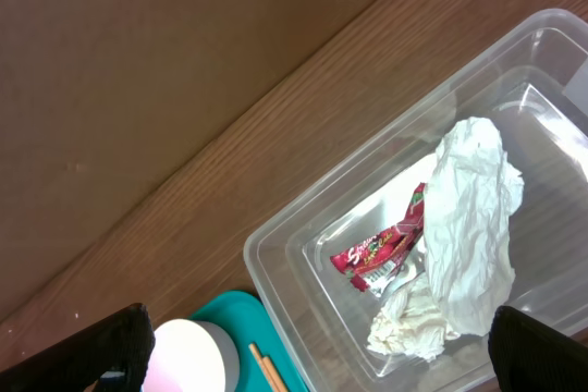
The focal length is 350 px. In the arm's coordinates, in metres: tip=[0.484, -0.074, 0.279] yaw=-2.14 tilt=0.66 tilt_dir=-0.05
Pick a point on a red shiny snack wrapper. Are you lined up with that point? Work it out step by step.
Red shiny snack wrapper: at (383, 249)
Going straight down, the gripper lands at: (420, 265)
Error right in the image: about -0.029 m
Error up in the image: about 0.016 m
Image right, in the arm's axes = (cos(yaw), sin(yaw)) = (cos(-2.14), sin(-2.14)) = (-0.539, -0.842)
Image up, in the arm's axes = (-sin(yaw), cos(yaw)) = (0.842, -0.539)
Move = error right * image right + error up * image up = -0.029 * (-0.539, -0.842) + 0.016 * (0.842, -0.539) = (0.029, 0.016) m
Goal = tip + move = (0.484, -0.074) + (0.029, 0.016) = (0.513, -0.058) m
Distance to move = sqrt(0.029^2 + 0.016^2) = 0.033 m
Lined up (within 0.02 m)? 0.033 >= 0.02, so no
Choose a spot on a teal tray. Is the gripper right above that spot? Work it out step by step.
Teal tray: at (236, 311)
Going straight down, the gripper lands at: (420, 265)
Error right in the image: about -0.217 m
Error up in the image: about -0.063 m
Image right, in the arm's axes = (cos(yaw), sin(yaw)) = (cos(-2.14), sin(-2.14)) = (-0.539, -0.842)
Image up, in the arm's axes = (-sin(yaw), cos(yaw)) = (0.842, -0.539)
Move = error right * image right + error up * image up = -0.217 * (-0.539, -0.842) + (-0.063) * (0.842, -0.539) = (0.064, 0.217) m
Goal = tip + move = (0.484, -0.074) + (0.064, 0.217) = (0.548, 0.143) m
Distance to move = sqrt(0.064^2 + 0.217^2) = 0.226 m
Lined up (within 0.02 m)? 0.226 >= 0.02, so no
